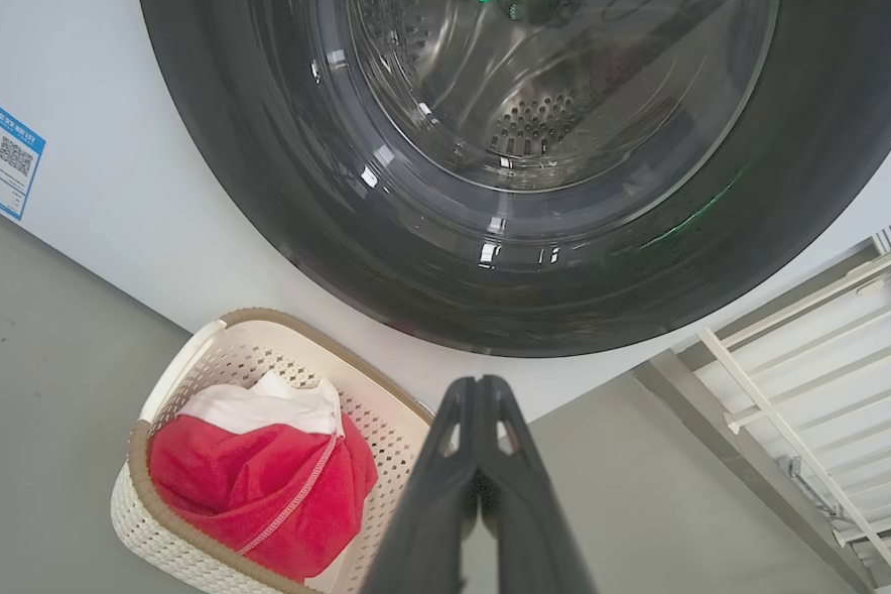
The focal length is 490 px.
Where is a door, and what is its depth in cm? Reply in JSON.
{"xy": [285, 181], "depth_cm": 36.1}
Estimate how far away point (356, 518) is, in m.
0.41
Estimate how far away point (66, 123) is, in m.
0.37
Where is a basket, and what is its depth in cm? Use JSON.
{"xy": [175, 554], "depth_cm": 31.6}
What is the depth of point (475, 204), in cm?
41.3
